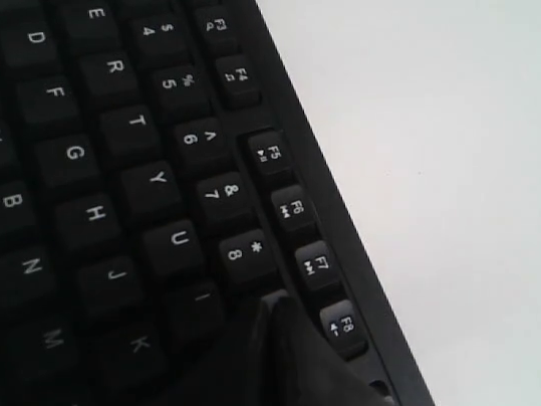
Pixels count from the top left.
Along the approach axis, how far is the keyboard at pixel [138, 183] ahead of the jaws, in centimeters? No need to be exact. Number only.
4
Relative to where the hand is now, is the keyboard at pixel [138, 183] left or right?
left
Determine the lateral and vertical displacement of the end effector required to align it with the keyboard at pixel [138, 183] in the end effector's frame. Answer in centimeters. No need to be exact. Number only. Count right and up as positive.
(-4, 3)
